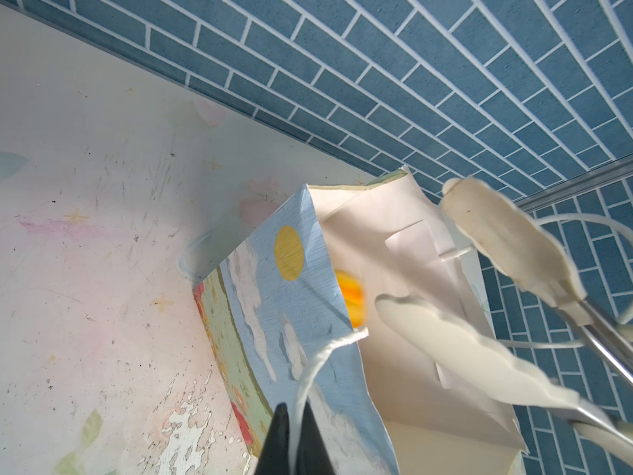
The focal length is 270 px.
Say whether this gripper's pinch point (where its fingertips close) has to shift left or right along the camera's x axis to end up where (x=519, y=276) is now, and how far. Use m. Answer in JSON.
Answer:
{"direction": "right", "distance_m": 0.124}

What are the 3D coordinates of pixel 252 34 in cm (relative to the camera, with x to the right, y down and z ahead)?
(-9.7, -27.6, 40.6)

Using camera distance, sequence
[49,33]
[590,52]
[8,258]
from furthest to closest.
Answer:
[590,52] > [49,33] > [8,258]

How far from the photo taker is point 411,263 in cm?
21.9

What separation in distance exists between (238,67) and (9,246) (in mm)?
379

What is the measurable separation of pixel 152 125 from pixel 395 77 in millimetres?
394

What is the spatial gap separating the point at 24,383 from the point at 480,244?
1.344ft

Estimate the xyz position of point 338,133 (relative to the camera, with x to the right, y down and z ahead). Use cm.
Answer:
(4.2, -19.4, 57.0)

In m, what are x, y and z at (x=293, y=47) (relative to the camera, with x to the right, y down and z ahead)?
(-0.038, -0.266, 0.424)

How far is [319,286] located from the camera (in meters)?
0.120

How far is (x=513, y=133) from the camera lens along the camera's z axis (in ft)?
1.960

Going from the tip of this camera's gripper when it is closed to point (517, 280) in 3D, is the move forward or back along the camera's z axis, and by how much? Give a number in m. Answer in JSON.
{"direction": "forward", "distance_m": 0.075}

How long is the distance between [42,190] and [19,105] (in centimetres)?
10.9

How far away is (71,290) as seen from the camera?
0.270 m

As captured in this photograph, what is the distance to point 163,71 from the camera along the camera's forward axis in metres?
0.437

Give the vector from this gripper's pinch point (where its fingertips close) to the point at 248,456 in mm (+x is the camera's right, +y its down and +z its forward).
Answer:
(-77, 203, 225)

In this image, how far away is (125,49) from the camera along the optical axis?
404mm

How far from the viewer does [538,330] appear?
0.735 meters

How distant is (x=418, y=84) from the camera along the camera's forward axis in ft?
1.596

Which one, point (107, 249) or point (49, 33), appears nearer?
point (107, 249)

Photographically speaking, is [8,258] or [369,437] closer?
[369,437]

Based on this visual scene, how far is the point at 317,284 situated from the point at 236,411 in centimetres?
27.1

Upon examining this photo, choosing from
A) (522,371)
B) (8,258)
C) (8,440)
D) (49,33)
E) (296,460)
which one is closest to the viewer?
(296,460)

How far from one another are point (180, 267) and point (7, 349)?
0.584 ft

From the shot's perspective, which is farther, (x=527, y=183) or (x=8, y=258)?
(x=527, y=183)

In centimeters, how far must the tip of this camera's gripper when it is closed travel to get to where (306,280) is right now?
5.3

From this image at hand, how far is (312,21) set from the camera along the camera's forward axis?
0.398m
